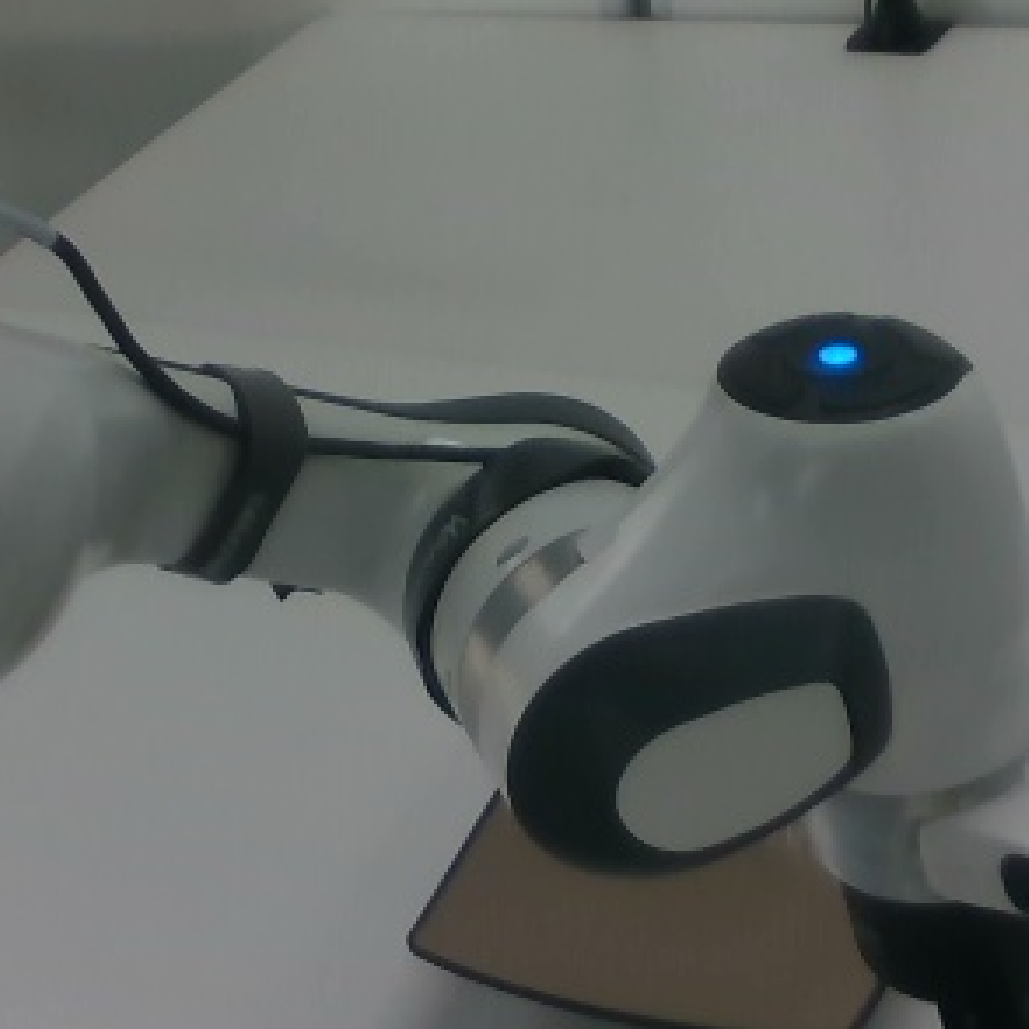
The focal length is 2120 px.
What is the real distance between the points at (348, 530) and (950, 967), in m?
0.239
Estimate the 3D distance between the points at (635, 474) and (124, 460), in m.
0.169
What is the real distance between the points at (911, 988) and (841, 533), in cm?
19.5
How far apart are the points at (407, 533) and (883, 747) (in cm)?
16.0
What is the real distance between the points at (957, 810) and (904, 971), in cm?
8.4
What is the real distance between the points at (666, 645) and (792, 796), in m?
0.059
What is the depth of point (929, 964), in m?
0.683
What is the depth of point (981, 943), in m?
0.674
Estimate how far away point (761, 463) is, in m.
0.582
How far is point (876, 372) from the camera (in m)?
0.587
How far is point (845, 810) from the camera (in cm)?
65.1
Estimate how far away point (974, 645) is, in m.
0.606
